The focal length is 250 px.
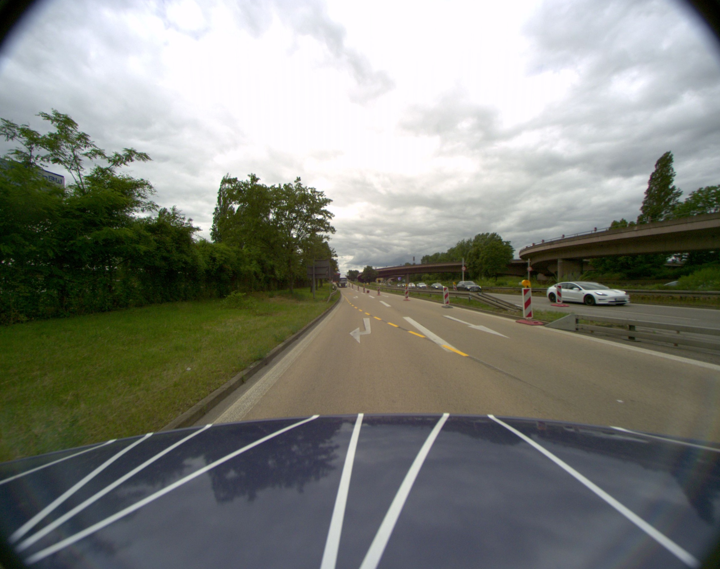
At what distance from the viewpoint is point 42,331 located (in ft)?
21.2

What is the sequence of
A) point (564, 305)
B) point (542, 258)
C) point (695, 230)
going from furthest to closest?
point (542, 258) → point (695, 230) → point (564, 305)

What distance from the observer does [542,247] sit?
44.8 meters

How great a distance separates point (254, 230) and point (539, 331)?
1803cm

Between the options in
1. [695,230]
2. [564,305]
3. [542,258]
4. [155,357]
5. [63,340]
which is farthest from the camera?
[542,258]

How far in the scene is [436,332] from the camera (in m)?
8.55

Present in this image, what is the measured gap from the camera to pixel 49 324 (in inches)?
301

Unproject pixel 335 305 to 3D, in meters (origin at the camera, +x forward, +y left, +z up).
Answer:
(20.29, 2.07, -1.43)

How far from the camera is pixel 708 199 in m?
33.7

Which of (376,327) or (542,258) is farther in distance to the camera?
(542,258)

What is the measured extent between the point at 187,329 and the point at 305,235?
15.9m

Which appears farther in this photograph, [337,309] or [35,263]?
[337,309]

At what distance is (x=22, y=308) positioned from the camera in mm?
7043

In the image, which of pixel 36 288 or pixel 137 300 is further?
pixel 137 300

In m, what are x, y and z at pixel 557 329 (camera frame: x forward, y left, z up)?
(7.72, -6.00, -1.29)

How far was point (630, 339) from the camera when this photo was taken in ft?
19.6

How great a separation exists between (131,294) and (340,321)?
9.00 m

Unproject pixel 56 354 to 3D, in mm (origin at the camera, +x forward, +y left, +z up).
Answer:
(5204, 6267, -1391)

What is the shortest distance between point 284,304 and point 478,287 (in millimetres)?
25715

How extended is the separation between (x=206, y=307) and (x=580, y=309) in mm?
20428

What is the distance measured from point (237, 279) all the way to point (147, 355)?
1801 cm

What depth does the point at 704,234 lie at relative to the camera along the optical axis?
2321cm

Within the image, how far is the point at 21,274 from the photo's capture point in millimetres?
7051
